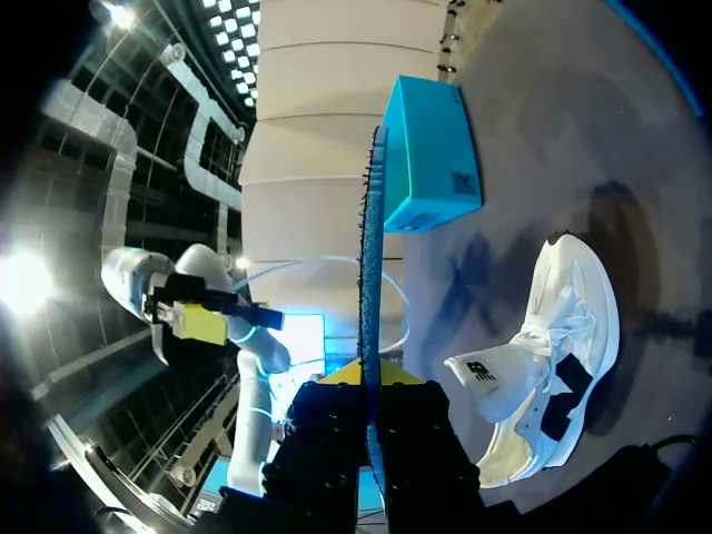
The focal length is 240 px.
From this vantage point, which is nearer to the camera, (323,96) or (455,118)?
(455,118)

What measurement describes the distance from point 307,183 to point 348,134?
60.8 centimetres

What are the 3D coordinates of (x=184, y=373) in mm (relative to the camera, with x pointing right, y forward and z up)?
(-4205, 3622, -2224)

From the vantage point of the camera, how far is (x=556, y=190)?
20.7 cm

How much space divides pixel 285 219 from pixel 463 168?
1.684 meters

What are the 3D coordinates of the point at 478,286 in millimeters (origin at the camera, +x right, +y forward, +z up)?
(203, 413, -24)

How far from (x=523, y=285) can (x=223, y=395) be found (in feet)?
23.678

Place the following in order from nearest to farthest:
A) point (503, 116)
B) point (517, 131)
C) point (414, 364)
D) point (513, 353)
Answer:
1. point (513, 353)
2. point (517, 131)
3. point (503, 116)
4. point (414, 364)

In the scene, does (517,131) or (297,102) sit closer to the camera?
(517,131)

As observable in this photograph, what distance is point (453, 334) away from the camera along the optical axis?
1.698 feet

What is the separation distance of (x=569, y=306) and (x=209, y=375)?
6712 millimetres

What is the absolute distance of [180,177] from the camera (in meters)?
3.372

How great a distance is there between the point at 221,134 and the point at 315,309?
5.604 m

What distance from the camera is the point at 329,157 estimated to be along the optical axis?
68.26 inches

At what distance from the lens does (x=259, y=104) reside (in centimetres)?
160.9

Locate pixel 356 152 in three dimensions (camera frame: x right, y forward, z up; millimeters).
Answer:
(-130, 1774, 1012)

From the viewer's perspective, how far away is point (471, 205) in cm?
38.5

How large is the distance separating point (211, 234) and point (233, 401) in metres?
4.706

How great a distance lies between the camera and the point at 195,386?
390.6 centimetres

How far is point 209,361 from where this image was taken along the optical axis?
4.620m

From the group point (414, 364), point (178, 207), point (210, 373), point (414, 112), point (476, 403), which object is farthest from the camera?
point (210, 373)

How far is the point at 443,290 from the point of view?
0.581m
